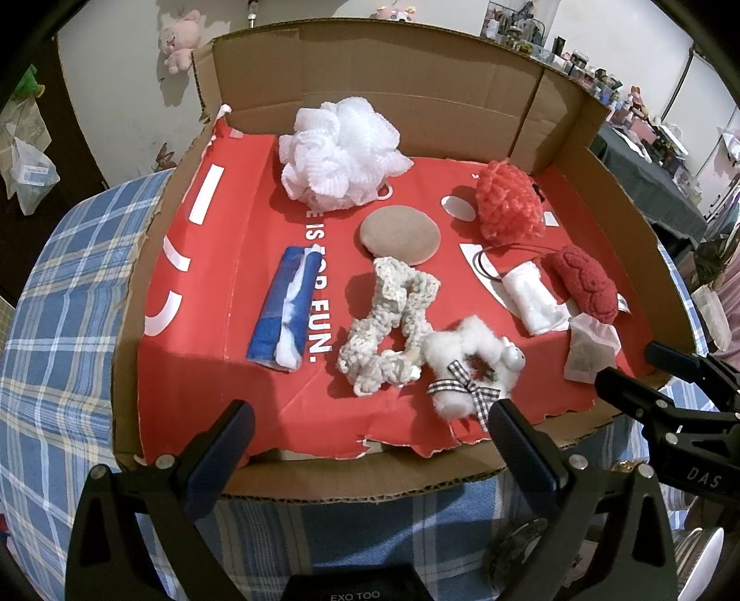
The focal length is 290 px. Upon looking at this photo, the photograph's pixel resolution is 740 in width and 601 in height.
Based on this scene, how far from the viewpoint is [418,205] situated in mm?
212

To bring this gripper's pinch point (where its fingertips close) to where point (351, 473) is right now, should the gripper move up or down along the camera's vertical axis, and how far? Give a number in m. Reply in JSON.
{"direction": "down", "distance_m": 0.031}

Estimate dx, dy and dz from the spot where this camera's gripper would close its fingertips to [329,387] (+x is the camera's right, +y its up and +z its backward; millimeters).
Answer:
(-21, 0, -15)

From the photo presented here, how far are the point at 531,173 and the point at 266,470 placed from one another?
0.369 meters

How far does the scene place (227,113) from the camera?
0.153 metres

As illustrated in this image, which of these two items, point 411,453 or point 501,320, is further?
point 501,320

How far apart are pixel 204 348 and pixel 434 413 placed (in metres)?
0.124

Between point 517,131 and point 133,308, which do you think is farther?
point 517,131

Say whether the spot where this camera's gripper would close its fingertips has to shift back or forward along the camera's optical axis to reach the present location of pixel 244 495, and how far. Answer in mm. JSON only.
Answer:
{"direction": "back", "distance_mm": 44}

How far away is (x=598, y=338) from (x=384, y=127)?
0.216m

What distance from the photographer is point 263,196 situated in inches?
7.17

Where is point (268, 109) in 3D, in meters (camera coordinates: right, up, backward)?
(-0.085, 0.177, -0.177)

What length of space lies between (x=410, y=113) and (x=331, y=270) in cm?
16.5

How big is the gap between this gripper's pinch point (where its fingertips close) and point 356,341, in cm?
2.6

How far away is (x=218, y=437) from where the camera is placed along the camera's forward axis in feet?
0.251

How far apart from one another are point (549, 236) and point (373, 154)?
18.1cm

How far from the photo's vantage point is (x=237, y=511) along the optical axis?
0.110 meters

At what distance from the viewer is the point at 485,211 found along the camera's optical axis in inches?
7.12

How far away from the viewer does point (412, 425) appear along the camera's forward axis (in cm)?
13.6

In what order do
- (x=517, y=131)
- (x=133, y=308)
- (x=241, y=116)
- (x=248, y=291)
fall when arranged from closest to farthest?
(x=133, y=308) → (x=248, y=291) → (x=241, y=116) → (x=517, y=131)

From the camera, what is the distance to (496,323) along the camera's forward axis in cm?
17.1

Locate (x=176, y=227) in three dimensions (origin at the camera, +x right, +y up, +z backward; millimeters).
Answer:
(-111, 53, -128)

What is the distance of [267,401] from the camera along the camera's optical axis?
5.36 inches

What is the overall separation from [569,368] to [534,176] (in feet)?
0.775

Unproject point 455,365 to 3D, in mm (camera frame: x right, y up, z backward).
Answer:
(41, -21, -132)

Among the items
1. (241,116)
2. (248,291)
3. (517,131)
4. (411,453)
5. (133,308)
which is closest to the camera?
(133,308)
